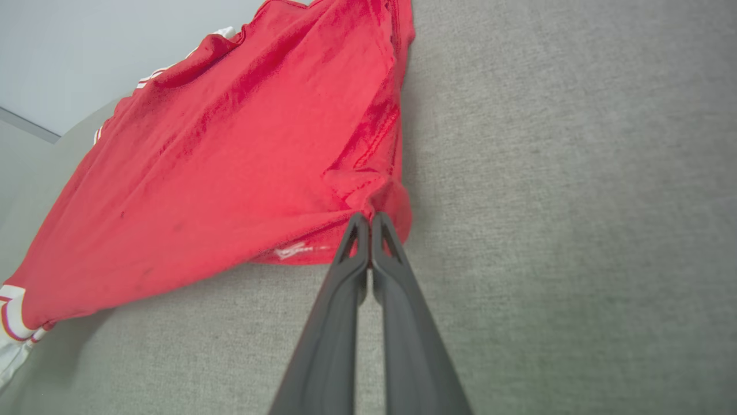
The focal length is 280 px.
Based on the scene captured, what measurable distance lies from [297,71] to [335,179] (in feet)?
0.399

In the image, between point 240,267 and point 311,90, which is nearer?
point 240,267

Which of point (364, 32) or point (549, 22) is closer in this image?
point (549, 22)

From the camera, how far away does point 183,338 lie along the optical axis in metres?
0.173

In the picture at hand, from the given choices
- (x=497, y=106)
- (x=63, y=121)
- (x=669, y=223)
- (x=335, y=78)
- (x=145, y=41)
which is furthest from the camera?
(x=63, y=121)

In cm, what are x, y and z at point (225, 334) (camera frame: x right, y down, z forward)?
(-8.2, 7.5, 16.3)

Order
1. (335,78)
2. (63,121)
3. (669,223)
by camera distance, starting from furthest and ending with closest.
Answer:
(63,121)
(335,78)
(669,223)

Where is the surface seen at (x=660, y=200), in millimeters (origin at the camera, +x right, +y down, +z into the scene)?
(121, -2, 112)

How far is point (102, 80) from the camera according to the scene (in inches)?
24.11

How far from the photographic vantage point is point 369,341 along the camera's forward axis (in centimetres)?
13.2

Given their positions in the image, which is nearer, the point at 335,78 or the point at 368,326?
the point at 368,326

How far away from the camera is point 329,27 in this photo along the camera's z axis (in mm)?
222

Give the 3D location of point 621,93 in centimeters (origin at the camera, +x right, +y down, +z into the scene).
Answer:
(12.4, -5.4, 13.3)

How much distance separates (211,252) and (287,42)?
180 millimetres

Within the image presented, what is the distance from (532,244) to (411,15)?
0.184m

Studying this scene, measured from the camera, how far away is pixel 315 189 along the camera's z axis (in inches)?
6.57

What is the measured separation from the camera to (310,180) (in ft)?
0.561

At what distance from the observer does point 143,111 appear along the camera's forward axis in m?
0.295

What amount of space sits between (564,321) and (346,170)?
122mm

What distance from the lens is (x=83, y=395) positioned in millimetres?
194

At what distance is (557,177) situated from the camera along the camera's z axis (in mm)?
129

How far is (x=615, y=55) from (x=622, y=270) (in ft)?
0.373

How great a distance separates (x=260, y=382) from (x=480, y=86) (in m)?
0.203
